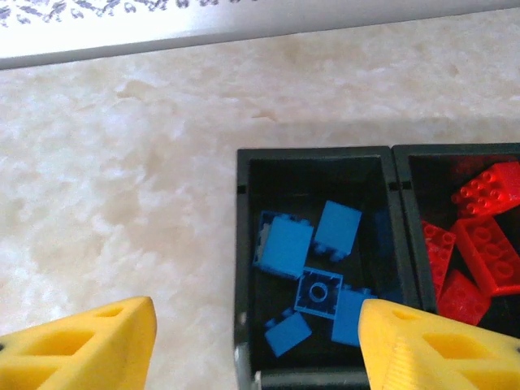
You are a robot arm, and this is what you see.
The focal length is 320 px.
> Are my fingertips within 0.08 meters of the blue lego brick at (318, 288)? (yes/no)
no
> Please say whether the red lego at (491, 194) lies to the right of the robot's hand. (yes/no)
yes
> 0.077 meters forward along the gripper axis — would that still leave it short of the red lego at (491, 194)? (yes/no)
yes
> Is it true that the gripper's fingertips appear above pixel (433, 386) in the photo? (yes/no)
yes
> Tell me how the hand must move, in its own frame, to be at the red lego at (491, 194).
0.192 meters right / 0.039 meters down / 0.165 meters forward
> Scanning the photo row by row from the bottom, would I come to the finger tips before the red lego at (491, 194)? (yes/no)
yes
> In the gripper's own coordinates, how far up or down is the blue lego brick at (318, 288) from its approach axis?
0.101 meters down
